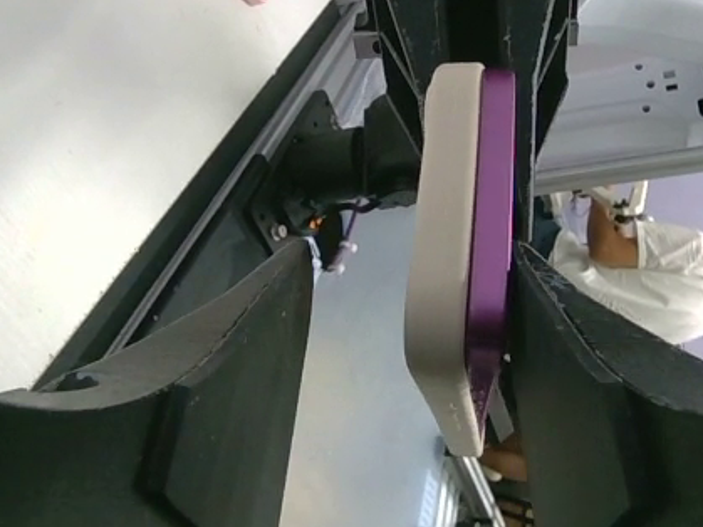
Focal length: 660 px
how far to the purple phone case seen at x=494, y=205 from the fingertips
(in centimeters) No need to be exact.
~3 centimeters
